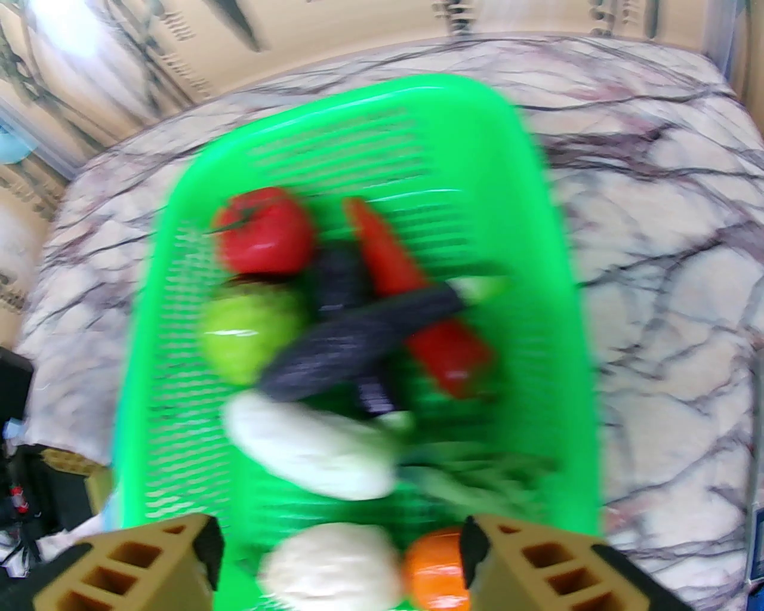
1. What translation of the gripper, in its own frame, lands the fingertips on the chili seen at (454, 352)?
right: 61 mm; down: 40 mm; forward: 130 mm
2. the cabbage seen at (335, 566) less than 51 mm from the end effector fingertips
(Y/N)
N
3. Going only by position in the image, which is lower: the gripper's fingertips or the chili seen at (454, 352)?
the gripper's fingertips
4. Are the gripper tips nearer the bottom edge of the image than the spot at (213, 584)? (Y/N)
N
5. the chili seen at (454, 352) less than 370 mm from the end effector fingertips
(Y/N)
Y
